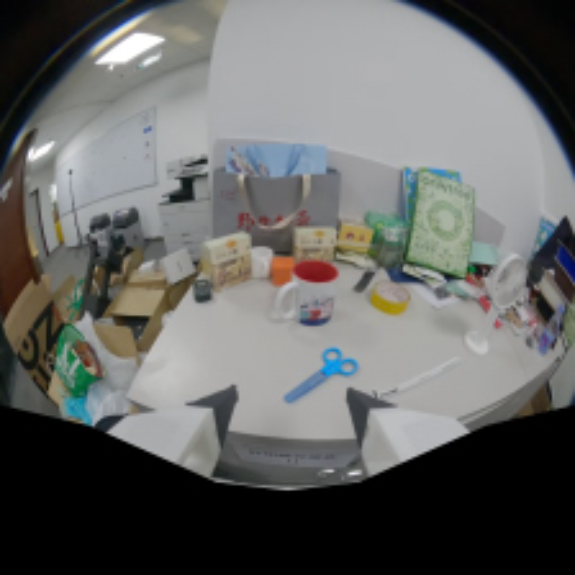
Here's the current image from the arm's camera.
depth at the point at (337, 204)	21.5 in
yellow tape roll in frame	Yes
pixel of the white straw	(419, 378)
the green box at pixel (440, 222) range from camera	19.9 in
